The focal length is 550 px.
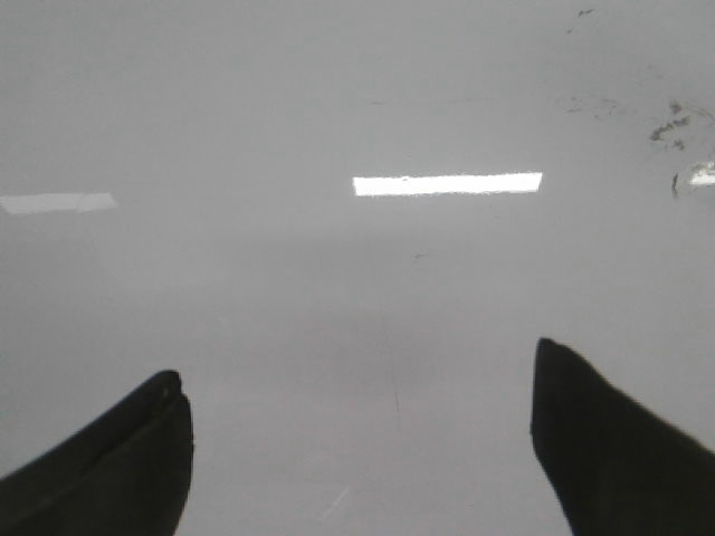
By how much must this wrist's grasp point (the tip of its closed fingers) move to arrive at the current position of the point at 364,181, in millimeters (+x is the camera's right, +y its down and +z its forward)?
(4, -80, 240)

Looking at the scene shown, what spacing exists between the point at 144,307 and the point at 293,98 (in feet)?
0.569

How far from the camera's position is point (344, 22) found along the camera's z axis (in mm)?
347

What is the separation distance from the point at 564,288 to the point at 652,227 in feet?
0.213

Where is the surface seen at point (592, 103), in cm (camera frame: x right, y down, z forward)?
(14.7, -9.3, 34.1)

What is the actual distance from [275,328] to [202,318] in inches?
1.99

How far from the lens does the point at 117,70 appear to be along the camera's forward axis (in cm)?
36.5

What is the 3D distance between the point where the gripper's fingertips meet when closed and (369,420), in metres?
0.268

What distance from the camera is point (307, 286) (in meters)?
0.366

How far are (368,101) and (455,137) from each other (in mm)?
60

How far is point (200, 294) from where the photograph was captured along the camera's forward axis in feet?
1.225

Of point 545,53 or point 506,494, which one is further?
point 506,494

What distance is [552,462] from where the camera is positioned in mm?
107

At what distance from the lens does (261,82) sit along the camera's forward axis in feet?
1.166

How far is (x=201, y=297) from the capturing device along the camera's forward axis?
1.226 ft

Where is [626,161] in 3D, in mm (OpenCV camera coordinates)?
(168, -58, 343)

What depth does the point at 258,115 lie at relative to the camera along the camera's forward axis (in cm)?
35.8

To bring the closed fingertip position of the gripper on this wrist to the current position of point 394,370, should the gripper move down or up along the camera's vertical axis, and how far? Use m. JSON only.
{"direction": "down", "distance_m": 0.045}

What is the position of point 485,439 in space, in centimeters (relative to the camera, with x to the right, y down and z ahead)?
(8.7, 12.2, 36.6)

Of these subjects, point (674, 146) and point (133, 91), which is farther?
point (133, 91)

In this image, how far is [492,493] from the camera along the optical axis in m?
0.370

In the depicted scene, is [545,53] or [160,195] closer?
[545,53]

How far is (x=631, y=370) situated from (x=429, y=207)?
16.5 centimetres

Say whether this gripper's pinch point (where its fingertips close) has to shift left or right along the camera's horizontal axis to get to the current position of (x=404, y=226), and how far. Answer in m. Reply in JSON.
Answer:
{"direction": "right", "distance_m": 0.030}

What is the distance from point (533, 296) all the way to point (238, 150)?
21.3 cm
